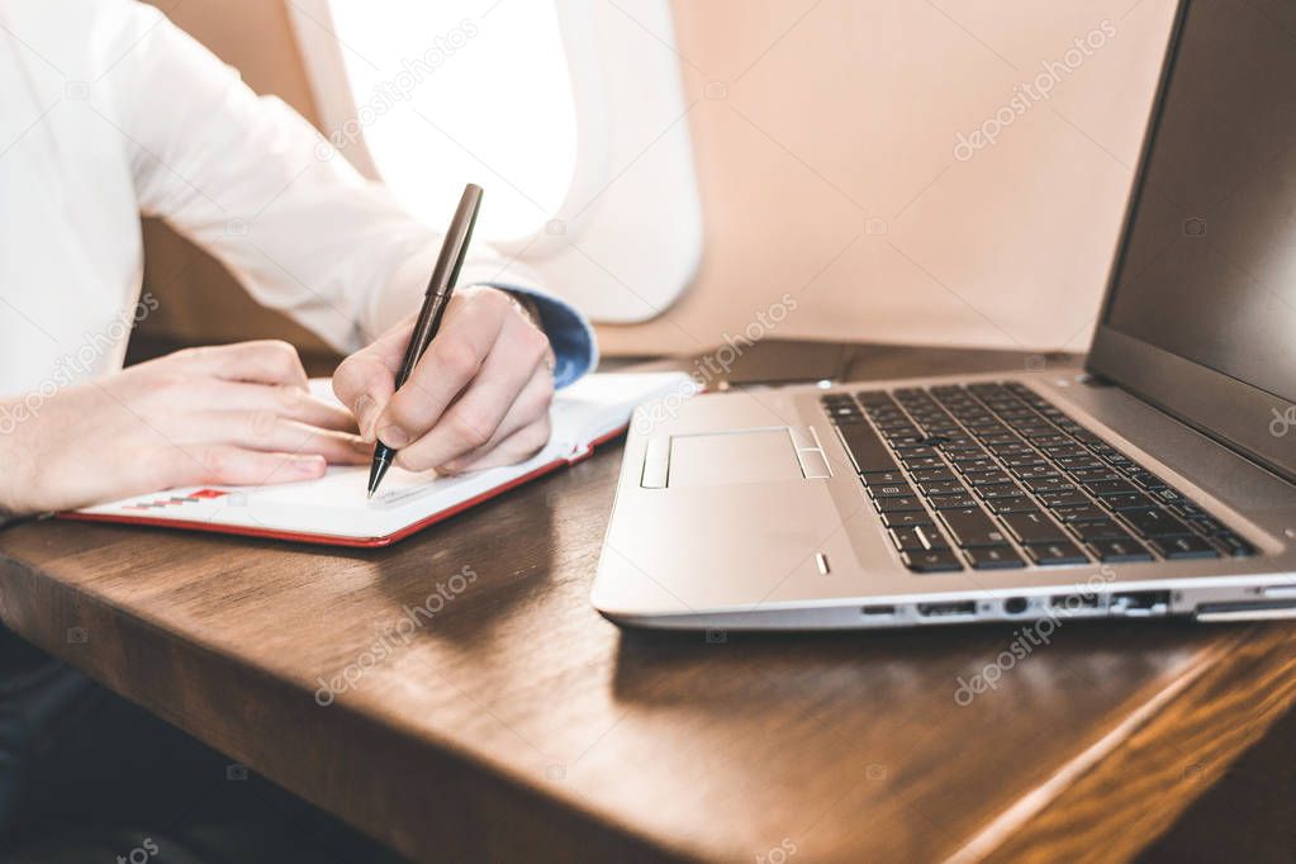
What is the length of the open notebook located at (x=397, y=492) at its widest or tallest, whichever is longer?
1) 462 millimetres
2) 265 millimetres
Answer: 2)
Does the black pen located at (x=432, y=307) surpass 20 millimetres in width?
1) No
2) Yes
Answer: 1)
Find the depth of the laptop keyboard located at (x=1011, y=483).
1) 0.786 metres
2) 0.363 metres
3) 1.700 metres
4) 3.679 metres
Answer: 2)
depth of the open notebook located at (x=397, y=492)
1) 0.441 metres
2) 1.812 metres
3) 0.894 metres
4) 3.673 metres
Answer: 1)
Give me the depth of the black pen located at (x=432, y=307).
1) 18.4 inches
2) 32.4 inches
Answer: 1)
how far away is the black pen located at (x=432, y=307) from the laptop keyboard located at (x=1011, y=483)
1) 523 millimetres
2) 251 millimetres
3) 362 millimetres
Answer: 2)
